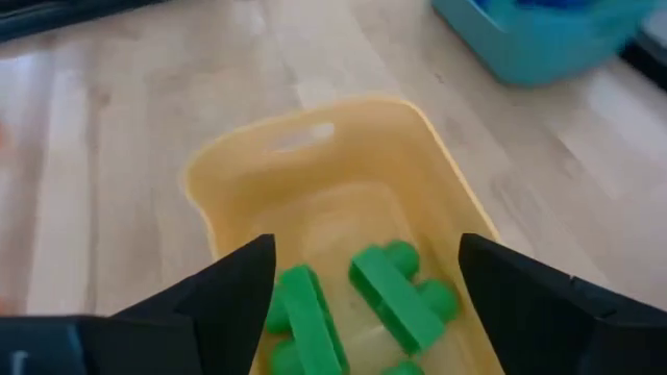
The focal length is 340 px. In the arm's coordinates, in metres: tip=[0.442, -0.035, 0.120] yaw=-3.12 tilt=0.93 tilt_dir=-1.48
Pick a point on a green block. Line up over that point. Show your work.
Green block: at (397, 300)
Spot straight below the gripper: (369, 318)
Gap right in the picture ≈ 0.016 m
Gap up in the picture ≈ 0.003 m
Picture right, in the arm's axes = (cos(yaw), sin(yaw)) = (cos(-3.12), sin(-3.12)) = (-1.000, -0.022)
Picture up, in the arm's axes = (-sin(yaw), cos(yaw)) = (0.022, -1.000)
Move = gap right × picture right + gap up × picture up = 0.016 × (-1.000, -0.022) + 0.003 × (0.022, -1.000) = (-0.016, -0.003) m
Target = tip + move = (0.442, -0.035) + (-0.016, -0.003) = (0.426, -0.038) m
Distance to move = √((-0.016)² + (-0.003)²) = 0.016 m
Lined up already (within 0.02 m)? 0.016 < 0.02, so yes
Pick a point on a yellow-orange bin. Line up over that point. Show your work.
Yellow-orange bin: at (312, 135)
Spot straight below the gripper: (369, 318)
Gap right in the picture ≈ -0.030 m
Gap up in the picture ≈ 0.097 m
Picture right, in the arm's axes = (cos(yaw), sin(yaw)) = (cos(-3.12), sin(-3.12)) = (-1.000, -0.022)
Picture up, in the arm's axes = (-sin(yaw), cos(yaw)) = (0.022, -1.000)
Move = gap right × picture right + gap up × picture up = -0.030 × (-1.000, -0.022) + 0.097 × (0.022, -1.000) = (0.032, -0.096) m
Target = tip + move = (0.442, -0.035) + (0.032, -0.096) = (0.474, -0.131) m
Distance to move = √(0.032² + (-0.096)²) = 0.101 m
Lined up already (within 0.02 m)? 0.101 ≥ 0.02, so no
